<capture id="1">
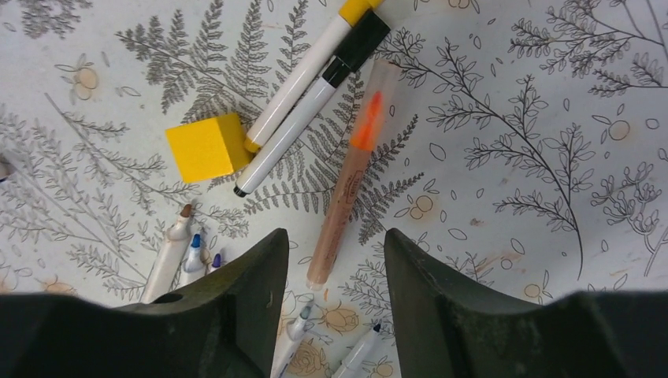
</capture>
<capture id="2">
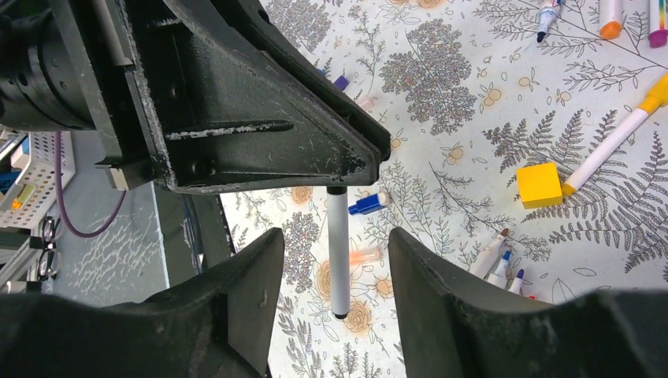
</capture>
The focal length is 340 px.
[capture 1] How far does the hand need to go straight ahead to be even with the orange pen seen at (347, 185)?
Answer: Along the gripper's pointing direction, the orange pen seen at (347, 185) lies ahead of the fingertips by 0.026 metres.
